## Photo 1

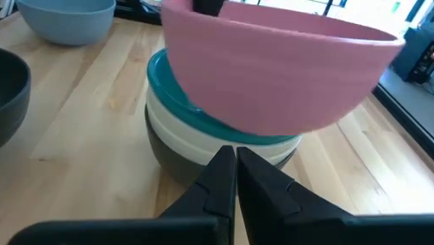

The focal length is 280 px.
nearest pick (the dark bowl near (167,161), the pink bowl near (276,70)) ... the pink bowl
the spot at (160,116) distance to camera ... 20.5 cm
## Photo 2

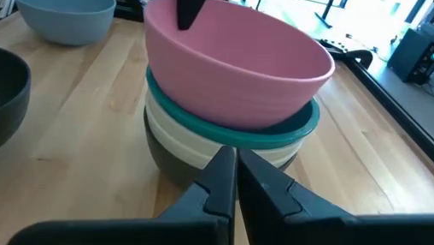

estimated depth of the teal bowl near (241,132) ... 18.1 cm
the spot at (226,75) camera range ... 15.2 cm
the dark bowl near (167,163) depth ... 21.3 cm
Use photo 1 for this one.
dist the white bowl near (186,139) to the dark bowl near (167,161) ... 3.8 cm
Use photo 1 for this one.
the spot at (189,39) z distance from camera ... 13.8 cm
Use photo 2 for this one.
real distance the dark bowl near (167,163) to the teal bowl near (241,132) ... 6.7 cm
